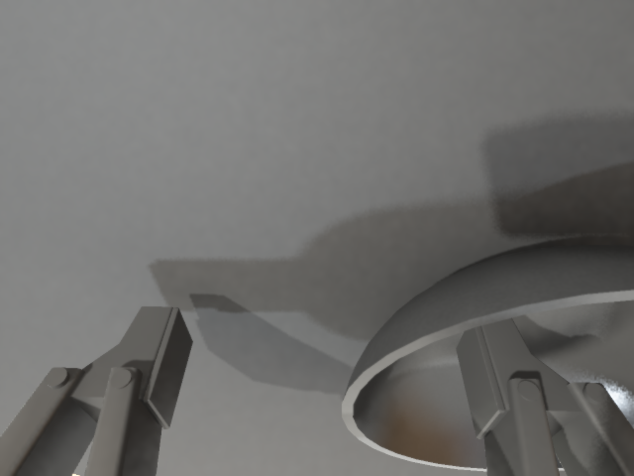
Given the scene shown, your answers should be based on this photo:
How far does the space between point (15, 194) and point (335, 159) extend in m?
0.078

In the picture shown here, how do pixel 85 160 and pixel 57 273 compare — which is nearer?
pixel 85 160

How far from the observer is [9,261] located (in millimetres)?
118

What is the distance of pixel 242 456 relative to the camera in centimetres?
25.5

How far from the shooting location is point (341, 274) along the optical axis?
117 mm

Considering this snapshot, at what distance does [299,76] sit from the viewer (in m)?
0.075

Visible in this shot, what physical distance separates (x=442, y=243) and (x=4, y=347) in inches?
6.61

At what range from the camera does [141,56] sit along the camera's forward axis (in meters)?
0.073

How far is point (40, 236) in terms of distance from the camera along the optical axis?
11.0cm

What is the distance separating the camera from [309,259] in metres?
0.112

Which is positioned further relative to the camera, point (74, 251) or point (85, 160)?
point (74, 251)

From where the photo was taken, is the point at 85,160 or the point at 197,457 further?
the point at 197,457

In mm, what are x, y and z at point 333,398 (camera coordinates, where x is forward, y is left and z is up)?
(182, -7, -72)

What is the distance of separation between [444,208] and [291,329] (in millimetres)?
70

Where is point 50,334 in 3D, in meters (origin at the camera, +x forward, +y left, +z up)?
(0.149, 0.098, -0.035)

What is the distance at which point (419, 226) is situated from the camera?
4.00 inches

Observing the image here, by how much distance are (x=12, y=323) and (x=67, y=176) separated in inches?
3.33

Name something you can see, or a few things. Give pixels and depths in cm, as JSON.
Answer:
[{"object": "bowl", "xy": [430, 378], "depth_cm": 14.2}]
